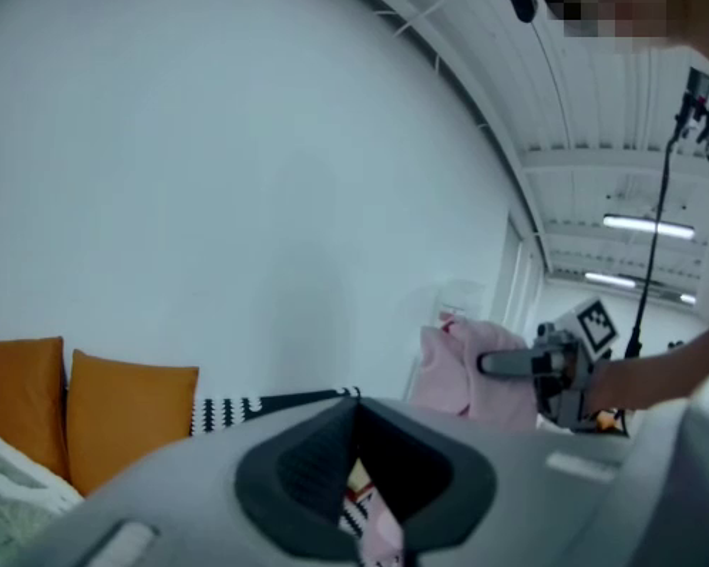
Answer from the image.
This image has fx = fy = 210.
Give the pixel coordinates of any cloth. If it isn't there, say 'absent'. (460, 375)
